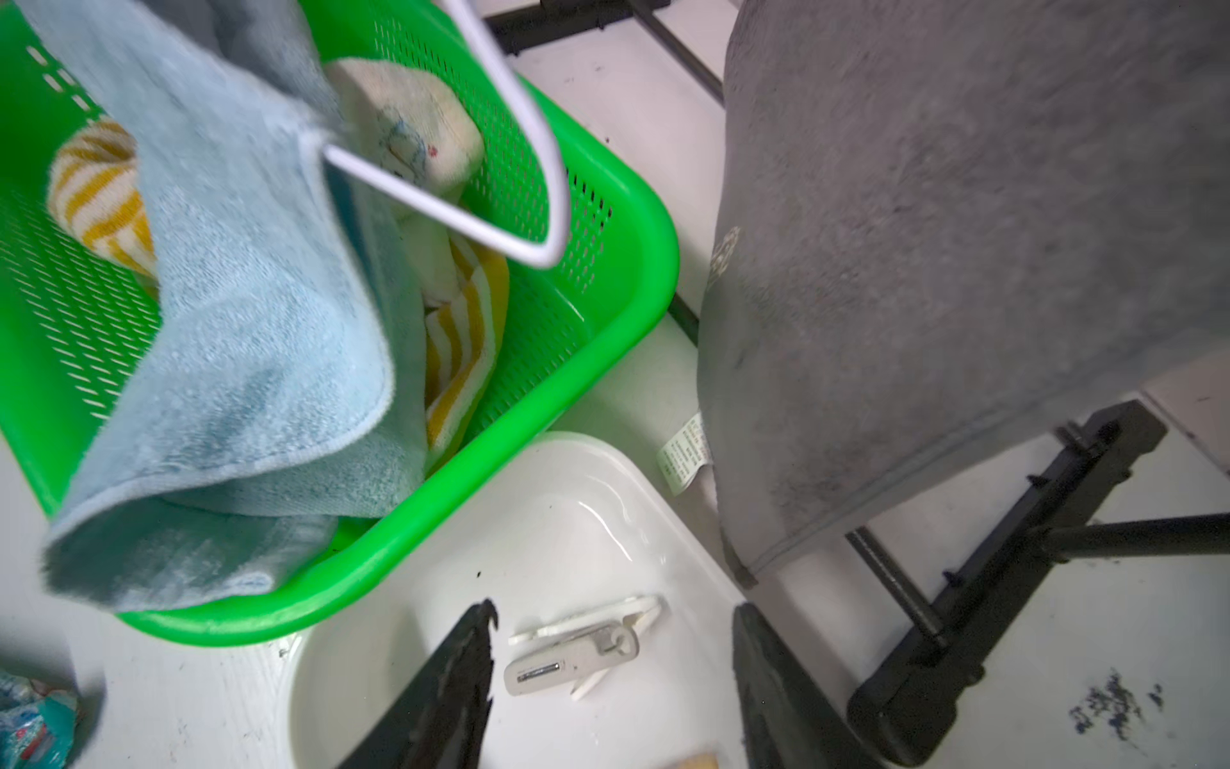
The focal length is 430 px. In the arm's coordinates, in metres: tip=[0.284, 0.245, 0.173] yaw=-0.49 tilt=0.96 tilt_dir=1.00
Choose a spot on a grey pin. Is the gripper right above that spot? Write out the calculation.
Grey pin: pixel (571, 659)
Spot straight below the gripper: (578, 628)
Error right in the picture ≈ -0.004 m
Error up in the picture ≈ -0.012 m
Picture right, in the arm's axes = (cos(yaw), sin(yaw)) = (cos(-0.49), sin(-0.49)) = (0.882, -0.471)
Picture up, in the arm's axes = (-sin(yaw), cos(yaw)) = (0.471, 0.882)
Move = error right × picture right + error up × picture up = -0.004 × (0.882, -0.471) + (-0.012) × (0.471, 0.882) = (-0.009, -0.009) m
Target = tip + move = (0.284, 0.245) + (-0.009, -0.009) = (0.275, 0.236) m
Distance to move = √((-0.009)² + (-0.009)²) = 0.013 m
Lined up (within 0.02 m)? 0.013 < 0.02, so yes
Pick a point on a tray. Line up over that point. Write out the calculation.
Tray: pixel (532, 518)
Spot straight below the gripper: (578, 628)
Error right in the picture ≈ -0.029 m
Error up in the picture ≈ 0.052 m
Picture right, in the arm's axes = (cos(yaw), sin(yaw)) = (cos(-0.49), sin(-0.49)) = (0.882, -0.471)
Picture up, in the arm's axes = (-sin(yaw), cos(yaw)) = (0.471, 0.882)
Move = error right × picture right + error up × picture up = -0.029 × (0.882, -0.471) + 0.052 × (0.471, 0.882) = (-0.001, 0.060) m
Target = tip + move = (0.284, 0.245) + (-0.001, 0.060) = (0.283, 0.305) m
Distance to move = √((-0.001)² + 0.060²) = 0.060 m
Lined up already (within 0.02 m)? 0.060 ≥ 0.02, so no
